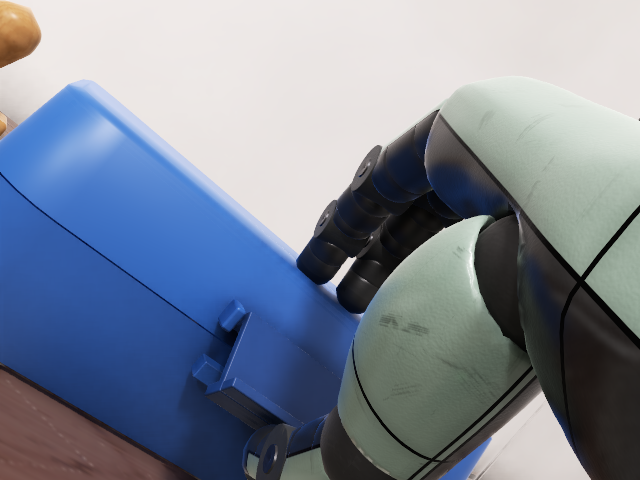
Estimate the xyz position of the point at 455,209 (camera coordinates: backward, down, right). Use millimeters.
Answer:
(-120, -6, 27)

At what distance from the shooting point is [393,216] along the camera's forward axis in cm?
19.8

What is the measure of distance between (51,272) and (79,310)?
0.013 m

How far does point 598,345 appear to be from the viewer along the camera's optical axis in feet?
0.211

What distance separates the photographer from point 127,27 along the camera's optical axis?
491 mm

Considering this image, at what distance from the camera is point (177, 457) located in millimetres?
191

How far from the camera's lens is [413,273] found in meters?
0.095

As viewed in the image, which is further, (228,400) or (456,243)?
(228,400)

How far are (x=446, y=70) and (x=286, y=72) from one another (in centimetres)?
15.9

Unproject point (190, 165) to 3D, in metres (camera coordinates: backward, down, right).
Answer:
(-0.263, -0.032, -0.056)

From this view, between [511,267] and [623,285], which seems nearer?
[623,285]

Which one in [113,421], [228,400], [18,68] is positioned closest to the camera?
[228,400]

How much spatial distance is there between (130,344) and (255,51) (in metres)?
0.402

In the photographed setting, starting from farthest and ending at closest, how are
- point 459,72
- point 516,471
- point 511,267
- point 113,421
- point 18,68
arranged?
point 516,471, point 459,72, point 18,68, point 113,421, point 511,267

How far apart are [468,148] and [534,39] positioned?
56.1cm

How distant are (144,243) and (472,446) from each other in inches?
4.16

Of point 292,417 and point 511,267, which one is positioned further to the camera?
point 292,417

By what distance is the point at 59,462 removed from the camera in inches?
6.00

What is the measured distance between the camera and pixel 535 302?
2.97 inches

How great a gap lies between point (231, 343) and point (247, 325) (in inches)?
0.53

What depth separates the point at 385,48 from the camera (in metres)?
0.562

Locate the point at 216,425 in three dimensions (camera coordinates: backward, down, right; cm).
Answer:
(-19.1, 5.8, -3.2)

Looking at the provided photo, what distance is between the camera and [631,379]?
0.061 metres
